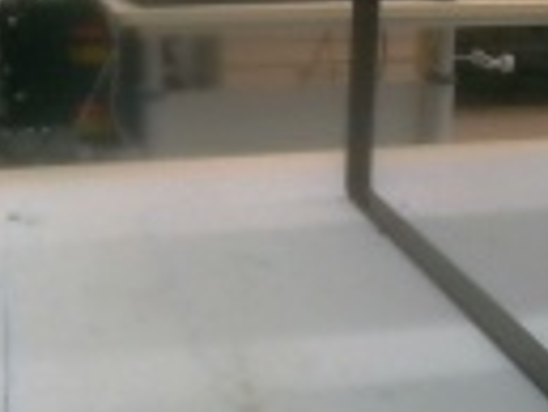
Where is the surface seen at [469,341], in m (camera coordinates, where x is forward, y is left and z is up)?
(0.274, -0.058, -0.040)

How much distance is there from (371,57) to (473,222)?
0.261ft

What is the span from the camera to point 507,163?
1.495 feet

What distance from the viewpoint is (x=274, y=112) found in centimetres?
172.6

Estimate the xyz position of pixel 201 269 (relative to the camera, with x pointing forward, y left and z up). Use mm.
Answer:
(324, 25, -22)

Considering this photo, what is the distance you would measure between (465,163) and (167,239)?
174 mm

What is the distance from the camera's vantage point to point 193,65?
1678 millimetres

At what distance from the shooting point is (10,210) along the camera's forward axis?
1.238 feet

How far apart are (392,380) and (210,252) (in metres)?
0.11

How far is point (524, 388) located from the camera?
25.0 cm

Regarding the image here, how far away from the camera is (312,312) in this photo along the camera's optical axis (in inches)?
11.55

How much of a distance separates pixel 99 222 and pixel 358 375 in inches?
5.86

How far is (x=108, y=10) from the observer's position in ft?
4.17

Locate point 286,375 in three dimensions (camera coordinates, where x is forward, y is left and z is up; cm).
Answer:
(25.4, -0.3, -4.6)

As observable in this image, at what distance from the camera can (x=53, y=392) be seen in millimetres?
243

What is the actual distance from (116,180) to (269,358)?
17.7 cm

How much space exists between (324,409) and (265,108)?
1.50 meters

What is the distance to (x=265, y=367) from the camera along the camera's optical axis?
0.26 m
